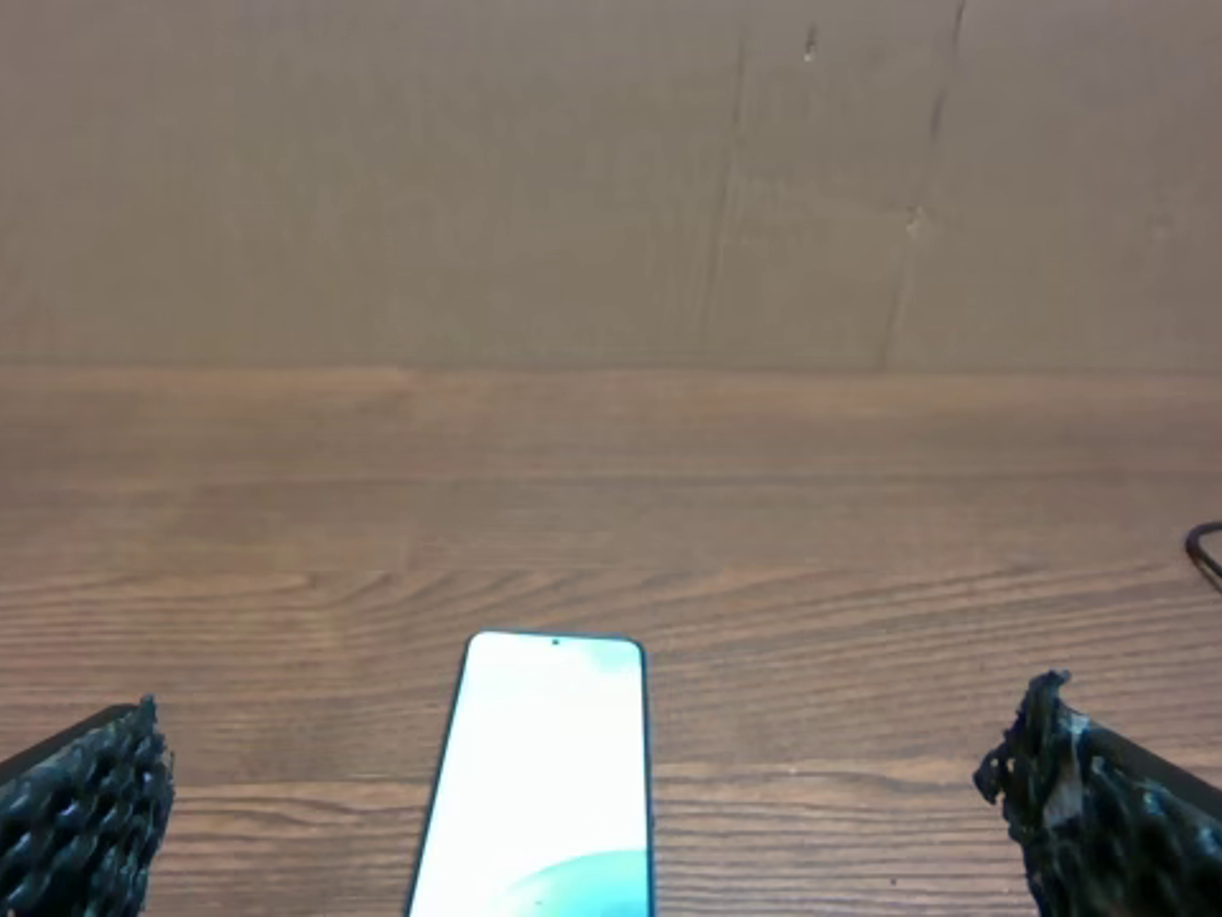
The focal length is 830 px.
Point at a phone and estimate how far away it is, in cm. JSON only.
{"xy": [535, 849], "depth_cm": 26.5}
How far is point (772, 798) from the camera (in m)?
0.294
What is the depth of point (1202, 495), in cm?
49.4
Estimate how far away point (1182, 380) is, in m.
0.654
